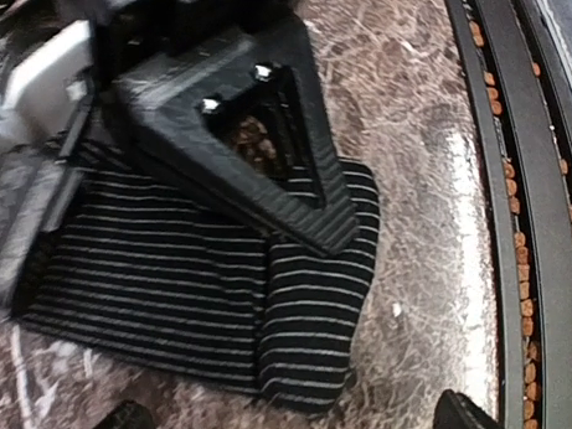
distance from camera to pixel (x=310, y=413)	6 inches.
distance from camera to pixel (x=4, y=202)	4 inches.
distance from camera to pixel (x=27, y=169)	4 inches.
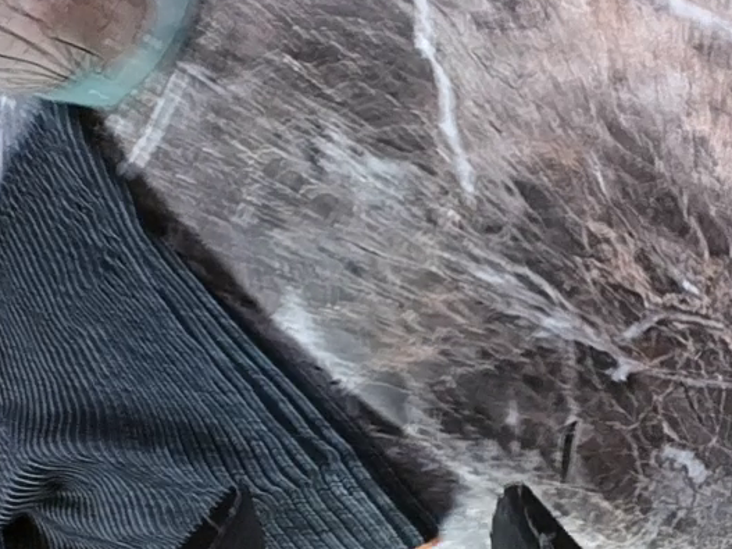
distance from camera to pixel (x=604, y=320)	4 inches.
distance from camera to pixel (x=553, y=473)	4 inches.
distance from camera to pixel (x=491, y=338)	4 inches.
